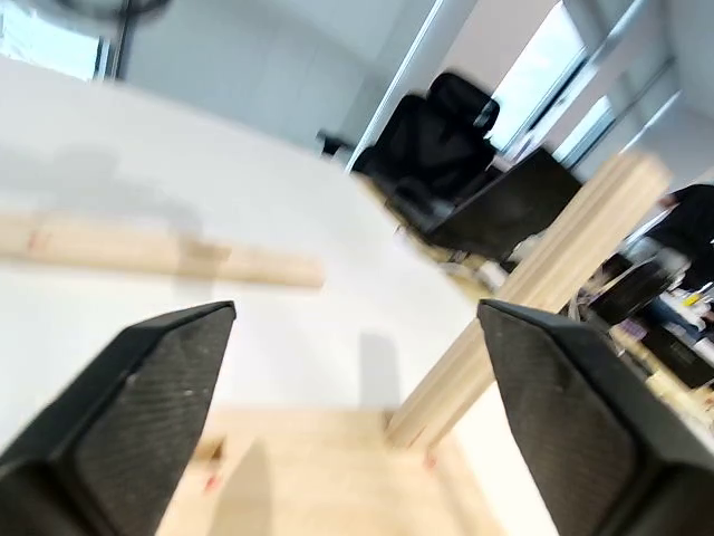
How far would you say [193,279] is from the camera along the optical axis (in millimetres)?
270

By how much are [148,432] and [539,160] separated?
642mm

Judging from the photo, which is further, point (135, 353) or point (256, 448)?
point (256, 448)

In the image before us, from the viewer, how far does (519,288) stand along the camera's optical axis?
0.588ft

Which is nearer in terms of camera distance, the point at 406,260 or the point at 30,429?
the point at 30,429

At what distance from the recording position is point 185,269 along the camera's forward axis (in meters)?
0.258

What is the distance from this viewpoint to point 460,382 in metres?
0.200

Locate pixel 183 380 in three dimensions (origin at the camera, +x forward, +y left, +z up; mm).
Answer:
(73, 37, -20)

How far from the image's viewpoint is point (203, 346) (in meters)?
0.081

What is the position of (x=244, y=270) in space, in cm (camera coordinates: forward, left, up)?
(28.3, 9.4, 1.5)

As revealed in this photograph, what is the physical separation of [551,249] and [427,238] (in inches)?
18.96

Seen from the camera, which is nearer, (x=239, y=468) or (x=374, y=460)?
(x=239, y=468)

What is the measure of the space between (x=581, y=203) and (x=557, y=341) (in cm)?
13.0

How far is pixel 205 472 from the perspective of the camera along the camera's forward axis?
159 mm

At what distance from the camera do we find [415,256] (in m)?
0.554

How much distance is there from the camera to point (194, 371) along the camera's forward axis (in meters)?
0.077

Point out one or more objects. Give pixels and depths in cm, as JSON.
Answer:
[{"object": "board", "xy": [314, 470], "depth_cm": 18.4}]

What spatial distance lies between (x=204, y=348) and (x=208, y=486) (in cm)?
10.9
